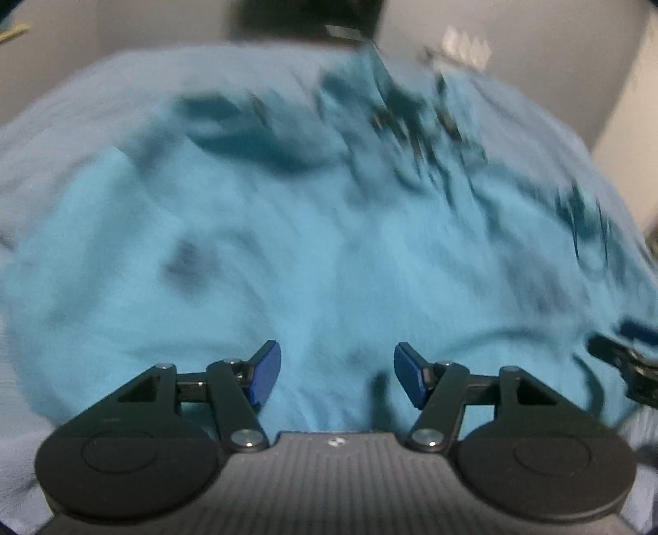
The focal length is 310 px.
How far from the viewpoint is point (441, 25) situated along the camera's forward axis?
1.254 meters

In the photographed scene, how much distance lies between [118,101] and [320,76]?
42.3 centimetres

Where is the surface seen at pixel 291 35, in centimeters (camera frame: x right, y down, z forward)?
(-22.4, -127.6, 125.2)

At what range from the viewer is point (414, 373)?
0.359ft

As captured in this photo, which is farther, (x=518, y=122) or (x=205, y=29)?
(x=205, y=29)

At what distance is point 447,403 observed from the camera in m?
0.075

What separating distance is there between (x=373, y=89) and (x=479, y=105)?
44.7 centimetres

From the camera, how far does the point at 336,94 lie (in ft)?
1.562

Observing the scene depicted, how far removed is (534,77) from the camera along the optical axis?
1399 millimetres

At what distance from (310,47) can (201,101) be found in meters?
0.773

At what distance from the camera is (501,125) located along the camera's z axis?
0.635 m

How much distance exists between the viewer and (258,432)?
2.45 inches

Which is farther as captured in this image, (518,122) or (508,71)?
(508,71)

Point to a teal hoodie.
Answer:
(312, 230)

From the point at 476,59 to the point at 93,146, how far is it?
2.002 meters

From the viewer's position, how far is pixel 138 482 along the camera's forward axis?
3.8 centimetres

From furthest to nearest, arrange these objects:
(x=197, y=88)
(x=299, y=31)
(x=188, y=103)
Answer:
(x=299, y=31) > (x=197, y=88) > (x=188, y=103)

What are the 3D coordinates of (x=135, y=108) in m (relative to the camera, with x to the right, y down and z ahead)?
(-0.329, -0.276, 0.373)
